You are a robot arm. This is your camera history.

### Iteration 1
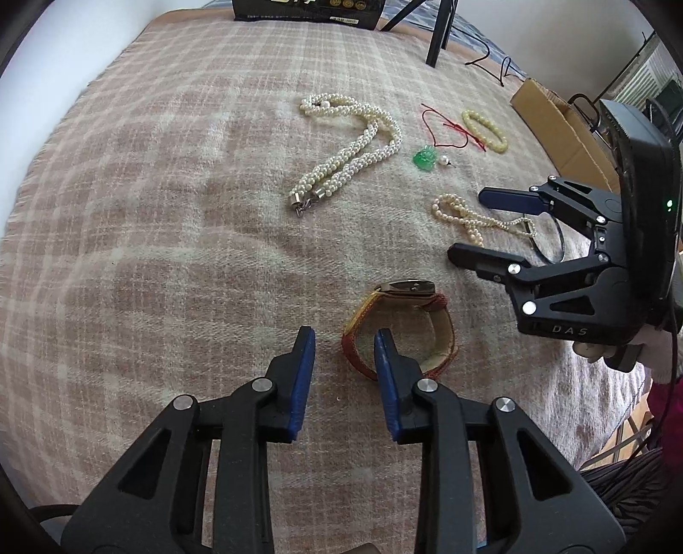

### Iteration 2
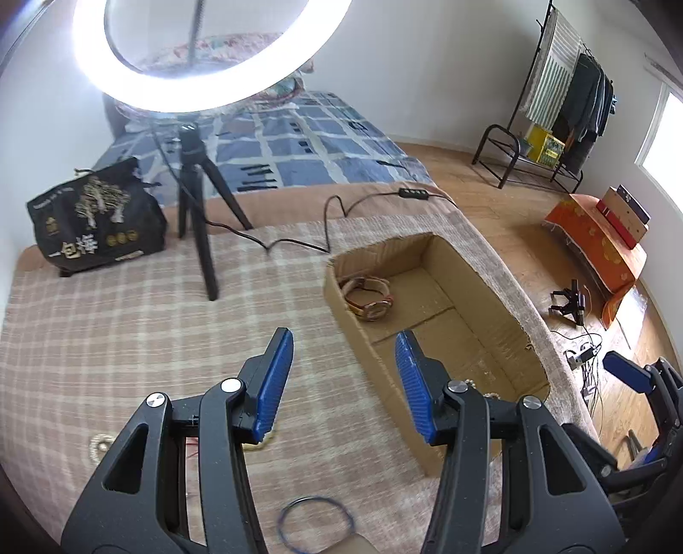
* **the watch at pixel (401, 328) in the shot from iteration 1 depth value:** 13.9 centimetres
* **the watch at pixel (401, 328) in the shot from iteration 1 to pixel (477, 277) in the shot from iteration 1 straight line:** 6.8 centimetres

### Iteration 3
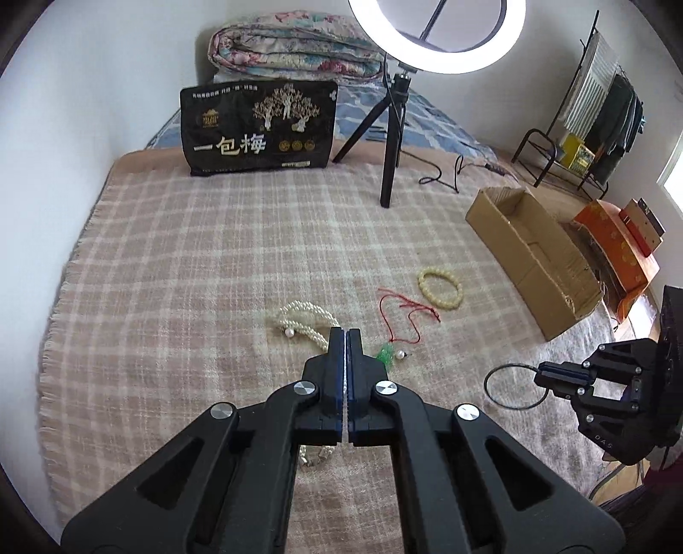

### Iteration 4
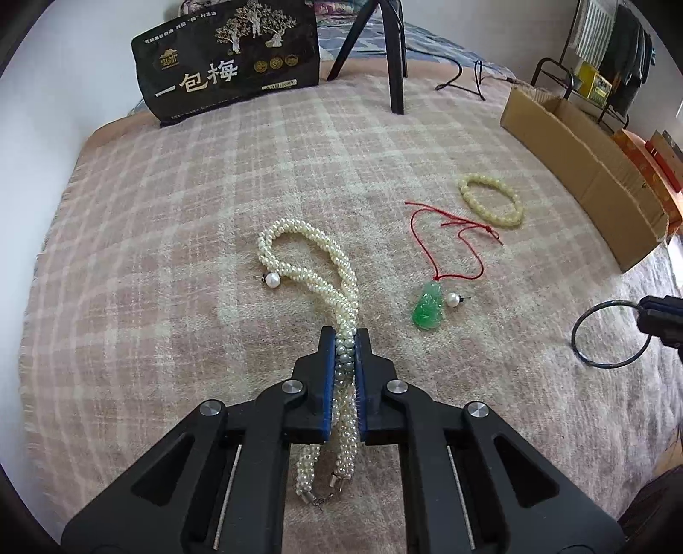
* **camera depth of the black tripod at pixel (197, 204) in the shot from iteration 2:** 24.7 centimetres
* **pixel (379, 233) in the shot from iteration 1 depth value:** 15.5 centimetres
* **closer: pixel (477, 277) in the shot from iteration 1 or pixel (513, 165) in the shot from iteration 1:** Pixel (477, 277) in the shot from iteration 1
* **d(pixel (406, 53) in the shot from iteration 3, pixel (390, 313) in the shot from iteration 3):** 32.7 centimetres
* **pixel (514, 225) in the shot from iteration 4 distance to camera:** 17.8 centimetres
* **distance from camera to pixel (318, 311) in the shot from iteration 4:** 14.3 centimetres
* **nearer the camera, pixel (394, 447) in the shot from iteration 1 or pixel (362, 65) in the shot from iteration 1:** Pixel (394, 447) in the shot from iteration 1
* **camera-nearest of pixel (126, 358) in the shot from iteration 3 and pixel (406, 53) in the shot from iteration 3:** Pixel (126, 358) in the shot from iteration 3
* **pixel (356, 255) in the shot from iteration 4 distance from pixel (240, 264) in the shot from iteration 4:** 7.2 centimetres
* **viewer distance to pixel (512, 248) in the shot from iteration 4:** 16.7 centimetres
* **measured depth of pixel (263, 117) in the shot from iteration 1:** 16.7 centimetres
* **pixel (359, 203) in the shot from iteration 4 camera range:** 18.2 centimetres
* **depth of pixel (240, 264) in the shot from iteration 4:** 15.6 centimetres
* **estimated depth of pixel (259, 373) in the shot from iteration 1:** 11.7 centimetres
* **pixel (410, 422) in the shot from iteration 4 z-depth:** 6.3 centimetres
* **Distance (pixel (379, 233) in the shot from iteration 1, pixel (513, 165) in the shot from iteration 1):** 19.7 centimetres
